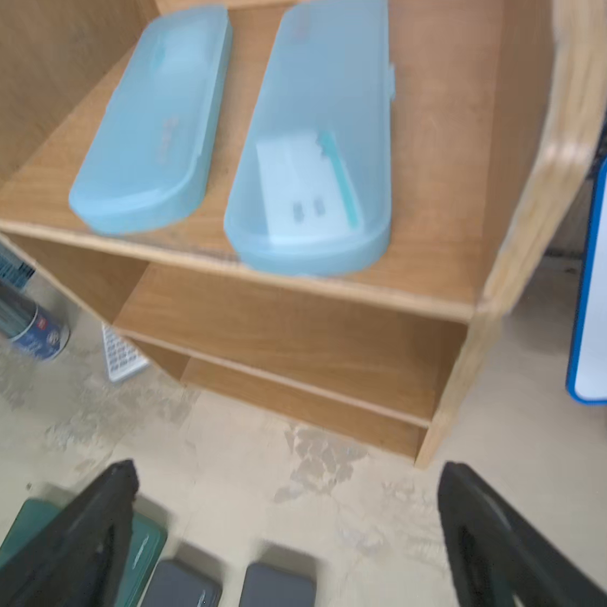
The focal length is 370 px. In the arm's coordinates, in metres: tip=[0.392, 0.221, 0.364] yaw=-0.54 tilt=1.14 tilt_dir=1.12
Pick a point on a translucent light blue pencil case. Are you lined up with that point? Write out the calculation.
Translucent light blue pencil case: at (139, 185)
Where the gripper would land if lowered vertically: (357, 565)
Offset right in the image ~ -0.078 m
Offset up in the image ~ 0.134 m
Image right, in the arm's axes = (cos(yaw), sin(yaw)) = (cos(-0.54), sin(-0.54)) = (0.858, -0.514)
Image up, in the arm's axes = (-sin(yaw), cos(yaw)) = (0.514, 0.858)
Move = offset right * image right + offset up * image up = -0.078 * (0.858, -0.514) + 0.134 * (0.514, 0.858) = (0.002, 0.155) m
Target = tip + move = (0.392, 0.221) + (0.002, 0.155) = (0.394, 0.376) m
Length of the move = sqrt(0.002**2 + 0.155**2) = 0.155 m
Lined up (within 0.02 m)? 0.155 >= 0.02, so no
